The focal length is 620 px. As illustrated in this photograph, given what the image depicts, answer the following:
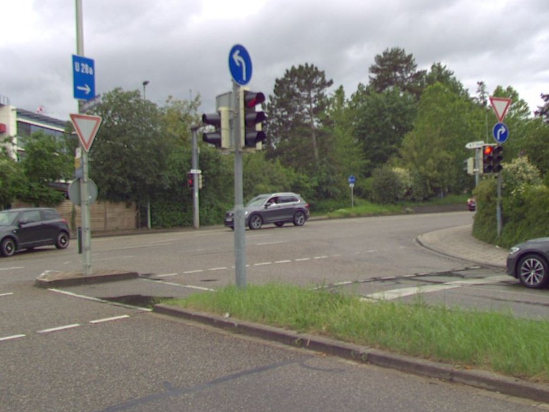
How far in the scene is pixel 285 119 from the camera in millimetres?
61691

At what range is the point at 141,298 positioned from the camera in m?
11.2

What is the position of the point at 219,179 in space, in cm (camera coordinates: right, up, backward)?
(-343, 164, -3985)

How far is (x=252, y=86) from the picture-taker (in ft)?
30.4

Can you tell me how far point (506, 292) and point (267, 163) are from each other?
50774mm

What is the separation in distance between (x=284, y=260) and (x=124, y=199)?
71.5 ft

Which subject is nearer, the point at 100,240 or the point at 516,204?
the point at 516,204

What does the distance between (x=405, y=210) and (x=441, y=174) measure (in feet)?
16.7

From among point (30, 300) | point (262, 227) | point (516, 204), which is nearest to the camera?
point (30, 300)

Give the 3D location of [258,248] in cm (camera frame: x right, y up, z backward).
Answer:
(-53, -143, -2179)

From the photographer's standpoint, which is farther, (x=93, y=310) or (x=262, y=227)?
(x=262, y=227)

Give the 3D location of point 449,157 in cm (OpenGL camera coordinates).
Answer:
(1542, 418, -5392)

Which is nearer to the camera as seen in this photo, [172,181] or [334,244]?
[334,244]

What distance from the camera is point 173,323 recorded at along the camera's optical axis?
38067mm

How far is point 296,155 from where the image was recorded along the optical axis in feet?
186

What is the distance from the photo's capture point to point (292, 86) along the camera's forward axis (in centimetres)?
6003

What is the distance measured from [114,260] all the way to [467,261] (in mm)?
10441

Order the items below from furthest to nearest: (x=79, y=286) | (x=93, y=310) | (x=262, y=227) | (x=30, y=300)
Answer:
(x=262, y=227) → (x=79, y=286) → (x=30, y=300) → (x=93, y=310)

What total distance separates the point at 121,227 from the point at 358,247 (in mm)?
20481

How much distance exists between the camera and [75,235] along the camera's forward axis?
22979 millimetres

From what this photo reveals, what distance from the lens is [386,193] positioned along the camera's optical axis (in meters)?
49.7

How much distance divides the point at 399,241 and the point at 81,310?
49.7 feet

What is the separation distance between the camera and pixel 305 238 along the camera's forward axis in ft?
84.2
